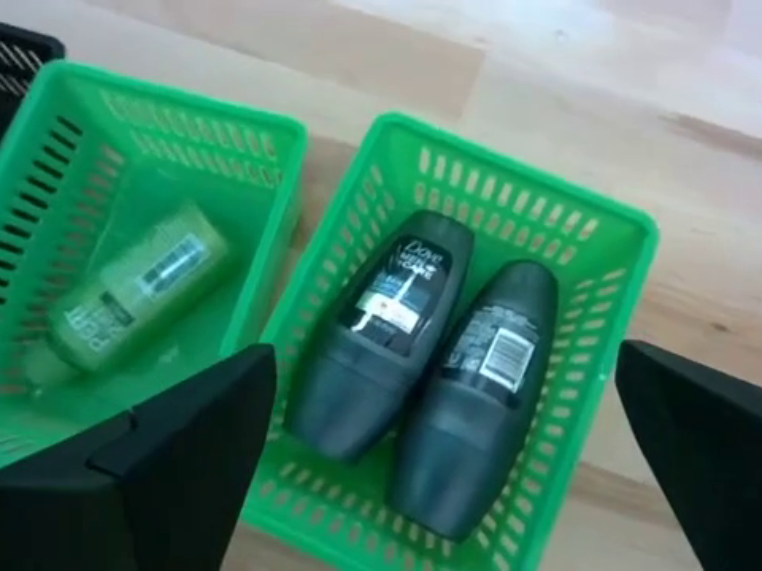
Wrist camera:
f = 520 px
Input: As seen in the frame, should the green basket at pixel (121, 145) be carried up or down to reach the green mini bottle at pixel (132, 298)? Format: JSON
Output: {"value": "down"}
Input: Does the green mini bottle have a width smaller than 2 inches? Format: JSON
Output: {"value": true}
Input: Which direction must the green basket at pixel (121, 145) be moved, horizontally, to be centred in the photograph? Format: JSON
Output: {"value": "right"}
